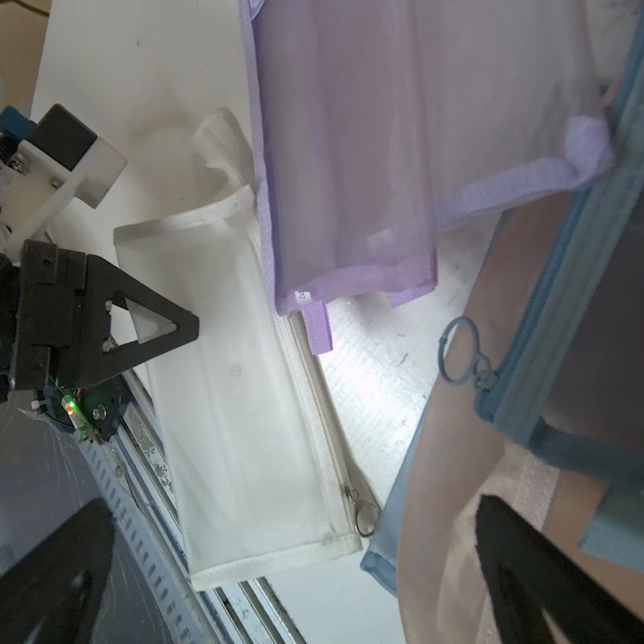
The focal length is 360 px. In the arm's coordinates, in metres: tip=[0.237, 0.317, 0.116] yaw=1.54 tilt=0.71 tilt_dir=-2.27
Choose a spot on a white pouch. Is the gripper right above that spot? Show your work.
White pouch: pixel (248, 418)
Going straight down, the gripper lands at: (410, 411)
Error right in the picture ≈ -0.097 m
Error up in the picture ≈ -0.017 m
Picture right, in the arm's axes = (cos(yaw), sin(yaw)) = (cos(1.54), sin(1.54)) = (0.031, 1.000)
Picture up, in the arm's axes = (-sin(yaw), cos(yaw)) = (-1.000, 0.031)
Move = error right × picture right + error up × picture up = -0.097 × (0.031, 1.000) + (-0.017) × (-1.000, 0.031) = (0.014, -0.098) m
Goal = tip + move = (0.237, 0.317) + (0.014, -0.098) = (0.251, 0.219) m
Length of the move = √(0.014² + (-0.098)²) = 0.099 m
Lined up (within 0.02 m)? 0.099 ≥ 0.02, so no
